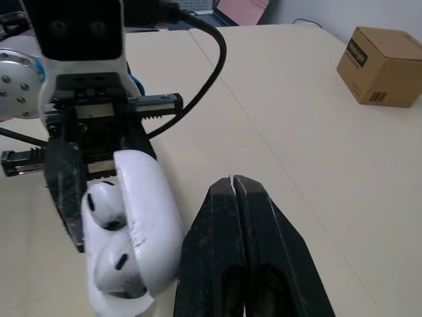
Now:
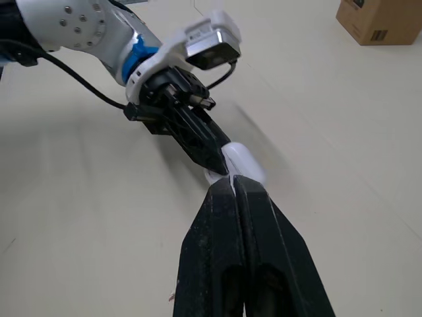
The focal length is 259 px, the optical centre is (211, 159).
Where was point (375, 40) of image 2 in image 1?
[374, 100]
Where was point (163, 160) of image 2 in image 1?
hidden
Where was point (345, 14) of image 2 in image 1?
[346, 69]
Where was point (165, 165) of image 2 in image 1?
hidden
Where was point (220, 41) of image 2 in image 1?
moved
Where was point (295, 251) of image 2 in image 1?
on the gripper
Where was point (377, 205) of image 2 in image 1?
out of view
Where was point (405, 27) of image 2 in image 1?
[405, 92]
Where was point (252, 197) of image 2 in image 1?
on the gripper
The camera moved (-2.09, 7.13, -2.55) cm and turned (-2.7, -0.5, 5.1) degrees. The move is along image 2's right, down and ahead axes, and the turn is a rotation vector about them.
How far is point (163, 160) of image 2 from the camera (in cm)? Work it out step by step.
In image 1: hidden, so can't triangulate
Depth ≈ 30.0 cm
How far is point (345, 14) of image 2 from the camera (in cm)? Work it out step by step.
In image 1: (346, 69)
Lens distortion: small
With the camera's turn undone = (346, 69) rotated by (2.7, 0.5, -5.1) degrees = (342, 43)
Parallax in y = 43 − 14 = 29 px
Pixels from centre = 43 − 159 = -116 px
Depth = (focal length × move down − pixels from centre × move ahead) / parallax = (259 × 7.13 − (-116) × (-2.55)) / 29 = (1846.67 − 295.8) / 29 = 1550.87 / 29 = 53.5 cm
